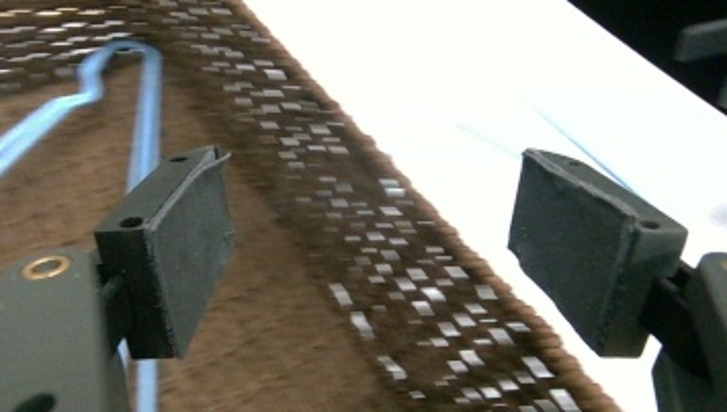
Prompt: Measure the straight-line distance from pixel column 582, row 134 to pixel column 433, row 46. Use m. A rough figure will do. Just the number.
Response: 0.17

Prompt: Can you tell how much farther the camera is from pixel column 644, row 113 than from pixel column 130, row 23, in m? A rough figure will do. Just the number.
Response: 0.18

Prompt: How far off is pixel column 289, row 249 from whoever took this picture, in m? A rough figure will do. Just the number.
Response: 0.27

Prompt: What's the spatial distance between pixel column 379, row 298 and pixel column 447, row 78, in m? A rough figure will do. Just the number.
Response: 0.28

